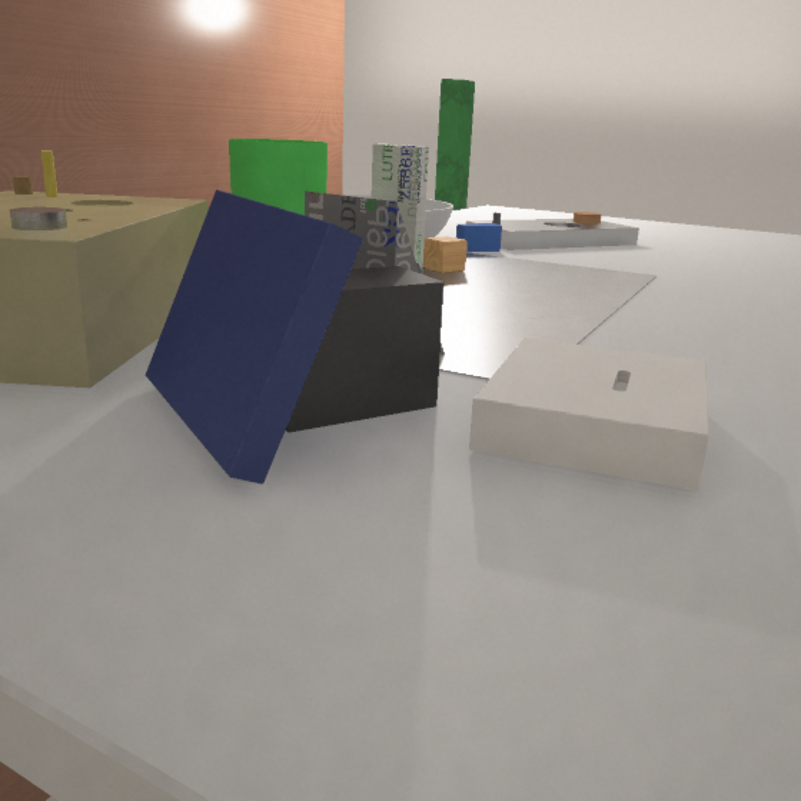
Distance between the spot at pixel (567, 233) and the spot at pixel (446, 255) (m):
0.24 m
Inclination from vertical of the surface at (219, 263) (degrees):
24 deg
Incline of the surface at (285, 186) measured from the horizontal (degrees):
90 deg
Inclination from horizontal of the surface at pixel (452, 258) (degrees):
90 deg
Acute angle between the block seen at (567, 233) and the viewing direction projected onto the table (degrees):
63 deg
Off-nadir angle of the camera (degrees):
70 deg
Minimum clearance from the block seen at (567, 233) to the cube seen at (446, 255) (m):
0.14 m
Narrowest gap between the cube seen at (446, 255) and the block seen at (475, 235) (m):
0.10 m
